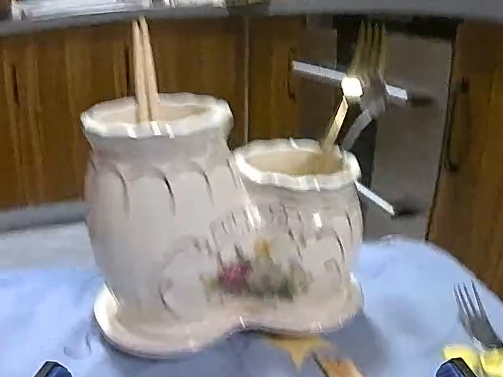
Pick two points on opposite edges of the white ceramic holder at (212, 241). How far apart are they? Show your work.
Actual size ≈ 15.9 cm
Edge pixels: (89, 229), (360, 214)
Size in the image = √((360 - 89)² + (229 - 214)²) = 271 px
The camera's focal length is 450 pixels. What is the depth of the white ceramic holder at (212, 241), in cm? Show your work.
Depth = focal length · actual size / size in the image = 450 · 15.9 / 271 = 26.4 cm
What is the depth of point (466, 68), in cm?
58.6
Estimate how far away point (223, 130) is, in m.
0.235
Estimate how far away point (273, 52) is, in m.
1.307
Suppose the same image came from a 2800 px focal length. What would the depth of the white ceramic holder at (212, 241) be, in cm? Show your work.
Depth = focal length · actual size / size in the image = 2800 · 15.9 / 271 = 164.3 cm
